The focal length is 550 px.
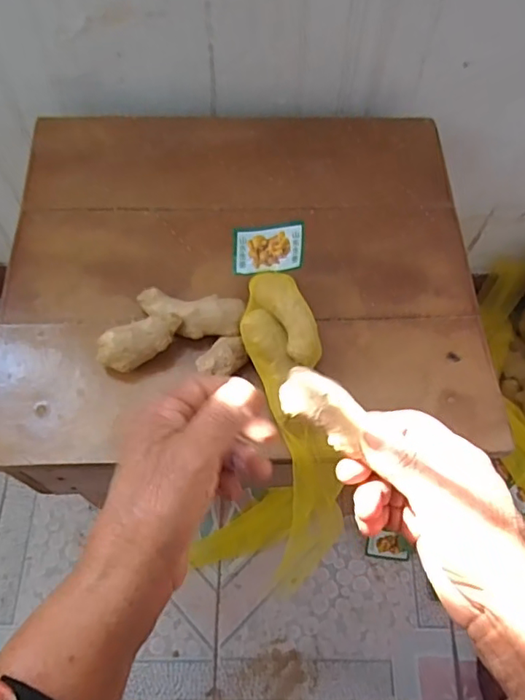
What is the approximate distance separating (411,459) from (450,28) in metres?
0.429

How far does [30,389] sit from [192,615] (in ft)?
1.439

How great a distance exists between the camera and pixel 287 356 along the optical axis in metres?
0.401

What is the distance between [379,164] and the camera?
52.8 cm

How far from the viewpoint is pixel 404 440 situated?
1.009ft

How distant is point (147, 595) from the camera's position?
0.805 ft

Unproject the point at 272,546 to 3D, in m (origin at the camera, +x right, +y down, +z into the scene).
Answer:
(0.013, 0.264, 0.744)

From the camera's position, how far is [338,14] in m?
0.495

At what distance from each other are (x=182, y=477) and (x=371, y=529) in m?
0.116

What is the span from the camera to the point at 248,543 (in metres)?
0.747

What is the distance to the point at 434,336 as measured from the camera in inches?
17.82

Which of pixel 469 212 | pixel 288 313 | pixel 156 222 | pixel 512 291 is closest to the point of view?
pixel 288 313

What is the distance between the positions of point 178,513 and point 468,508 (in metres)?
0.139

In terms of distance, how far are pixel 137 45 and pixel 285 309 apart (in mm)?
314

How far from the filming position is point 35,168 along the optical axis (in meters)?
0.512

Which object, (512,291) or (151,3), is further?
(512,291)

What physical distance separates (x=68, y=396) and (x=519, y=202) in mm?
604

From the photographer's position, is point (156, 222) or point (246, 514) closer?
point (156, 222)

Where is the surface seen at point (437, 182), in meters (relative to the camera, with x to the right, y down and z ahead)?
(0.164, -0.156, 0.517)

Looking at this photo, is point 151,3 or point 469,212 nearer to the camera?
point 151,3

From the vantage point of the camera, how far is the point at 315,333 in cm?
40.5

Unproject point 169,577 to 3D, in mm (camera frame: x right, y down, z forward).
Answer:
(-43, 105, 257)

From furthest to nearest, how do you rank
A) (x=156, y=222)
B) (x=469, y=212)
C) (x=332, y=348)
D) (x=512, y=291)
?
(x=512, y=291) → (x=469, y=212) → (x=156, y=222) → (x=332, y=348)
